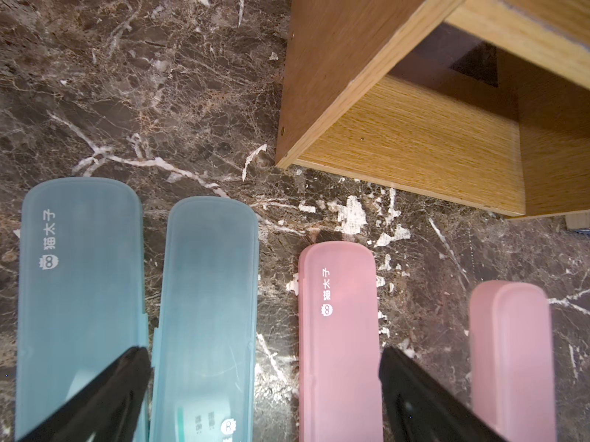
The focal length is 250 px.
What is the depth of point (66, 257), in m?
0.171
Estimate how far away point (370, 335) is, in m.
0.226
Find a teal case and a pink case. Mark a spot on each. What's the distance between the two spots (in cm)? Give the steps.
Teal case: at (206, 332), depth ≈ 19.1 cm
Pink case: at (341, 389), depth ≈ 21.2 cm
Difference across the image ≈ 12.4 cm
Depth difference = 21.2 - 19.1 = 2.1 cm
Straight-line distance = √(difference across the image² + depth difference²) = √(12.4² + 2.1²) = 12.6 cm
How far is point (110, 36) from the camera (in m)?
0.216
